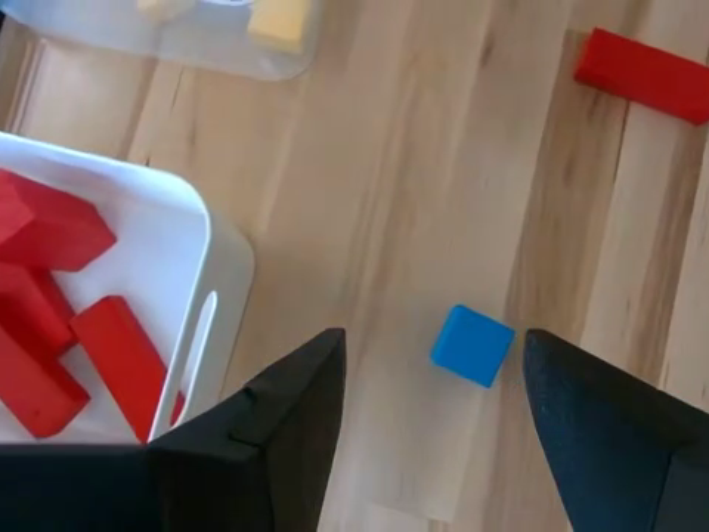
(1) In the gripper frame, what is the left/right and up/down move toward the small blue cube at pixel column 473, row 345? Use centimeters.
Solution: It's 2.5cm right and 5.5cm down in the gripper's frame.
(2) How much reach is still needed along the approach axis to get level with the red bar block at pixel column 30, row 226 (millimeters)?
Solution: It's 102mm.
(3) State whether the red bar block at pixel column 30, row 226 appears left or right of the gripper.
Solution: From what I can see, left.
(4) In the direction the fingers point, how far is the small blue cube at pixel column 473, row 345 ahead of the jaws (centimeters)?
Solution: It's 10.4cm.
